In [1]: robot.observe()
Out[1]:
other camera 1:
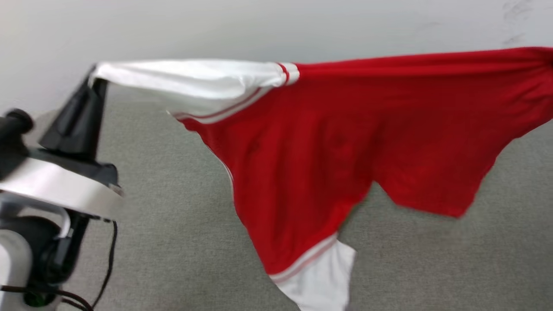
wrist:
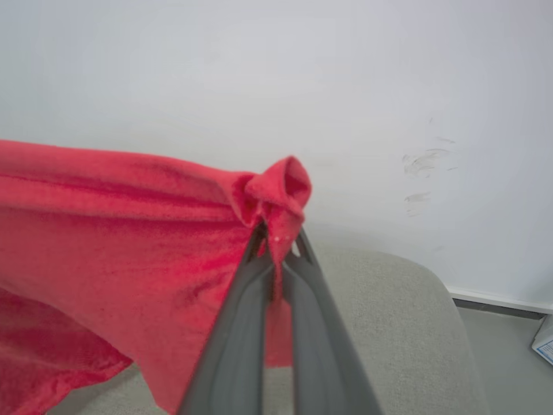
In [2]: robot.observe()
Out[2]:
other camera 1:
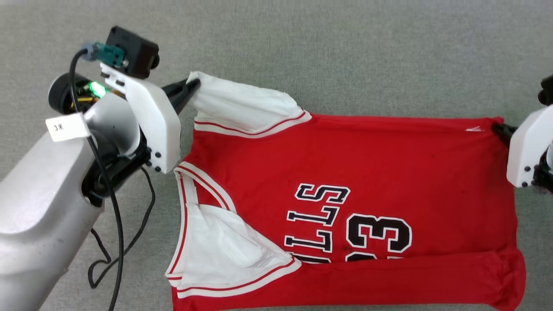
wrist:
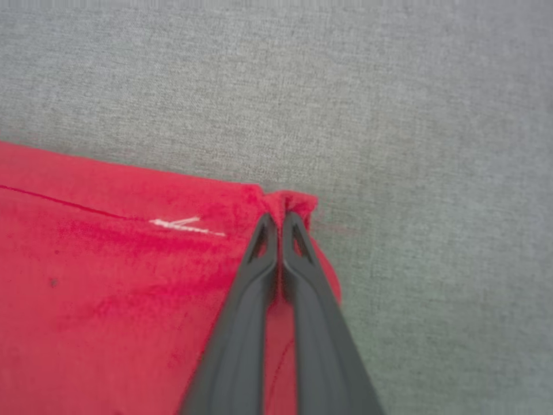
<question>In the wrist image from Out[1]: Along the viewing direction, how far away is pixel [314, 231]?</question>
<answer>737 mm</answer>
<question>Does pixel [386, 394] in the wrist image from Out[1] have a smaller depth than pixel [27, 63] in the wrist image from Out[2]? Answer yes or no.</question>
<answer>no</answer>
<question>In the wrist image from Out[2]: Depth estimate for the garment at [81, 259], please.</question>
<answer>126 mm</answer>
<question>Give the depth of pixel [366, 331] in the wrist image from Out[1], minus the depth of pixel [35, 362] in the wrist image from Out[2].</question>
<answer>278 mm</answer>
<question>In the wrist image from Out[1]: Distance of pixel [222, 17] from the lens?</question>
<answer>455 mm</answer>
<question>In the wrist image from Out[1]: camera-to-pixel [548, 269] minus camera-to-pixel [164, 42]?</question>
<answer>196 mm</answer>
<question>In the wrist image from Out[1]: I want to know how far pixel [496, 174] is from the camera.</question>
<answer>554 mm</answer>
